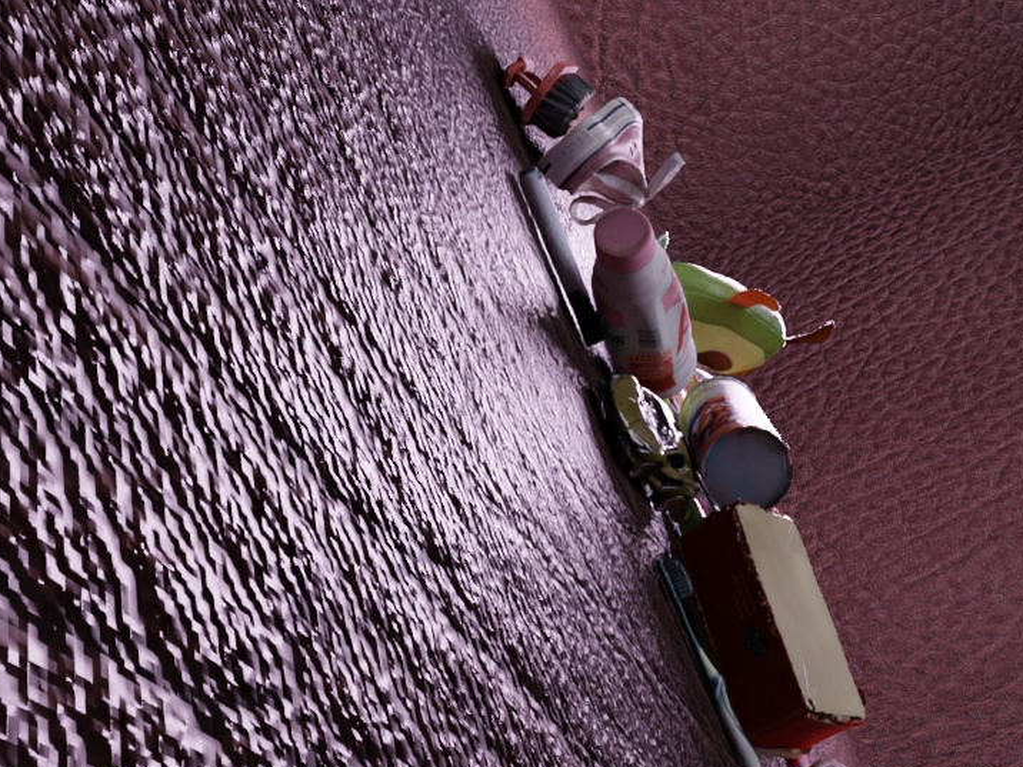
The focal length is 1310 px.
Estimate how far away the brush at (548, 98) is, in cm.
110.7
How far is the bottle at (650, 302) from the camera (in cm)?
94.6
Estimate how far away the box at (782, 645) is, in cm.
91.5
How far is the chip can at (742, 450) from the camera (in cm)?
105.2
